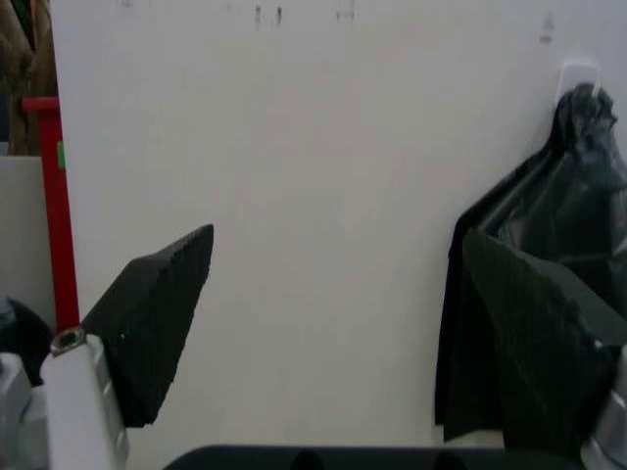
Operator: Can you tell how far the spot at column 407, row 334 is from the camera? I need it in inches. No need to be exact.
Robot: 20 in
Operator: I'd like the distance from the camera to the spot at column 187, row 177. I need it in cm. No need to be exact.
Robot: 48 cm
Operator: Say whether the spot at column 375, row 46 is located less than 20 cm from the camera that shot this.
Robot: No
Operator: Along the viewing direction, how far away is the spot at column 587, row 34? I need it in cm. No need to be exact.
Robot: 43 cm
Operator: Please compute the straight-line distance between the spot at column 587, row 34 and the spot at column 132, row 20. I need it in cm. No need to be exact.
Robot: 63 cm
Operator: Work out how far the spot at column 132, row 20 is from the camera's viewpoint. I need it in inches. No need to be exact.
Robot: 18 in
